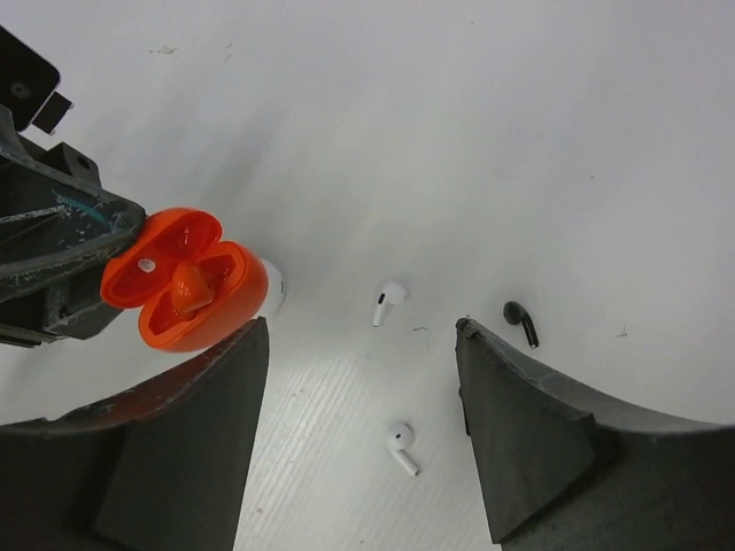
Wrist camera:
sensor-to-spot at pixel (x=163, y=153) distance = 38.3 centimetres
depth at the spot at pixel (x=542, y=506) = 7.8 centimetres
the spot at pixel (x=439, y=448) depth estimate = 27.8 centimetres
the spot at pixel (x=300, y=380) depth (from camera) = 30.7 centimetres
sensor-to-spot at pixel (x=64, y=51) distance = 44.2 centimetres
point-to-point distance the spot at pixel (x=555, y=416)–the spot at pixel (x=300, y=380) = 25.1 centimetres
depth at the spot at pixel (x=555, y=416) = 7.3 centimetres
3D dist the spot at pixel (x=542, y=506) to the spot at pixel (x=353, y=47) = 37.7 centimetres
